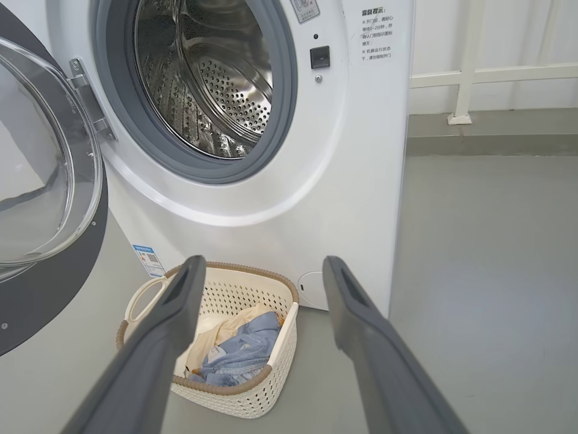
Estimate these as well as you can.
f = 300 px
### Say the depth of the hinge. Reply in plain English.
Roughly 43.1cm from the viewpoint.

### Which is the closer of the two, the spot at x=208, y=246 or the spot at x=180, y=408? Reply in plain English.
the spot at x=180, y=408

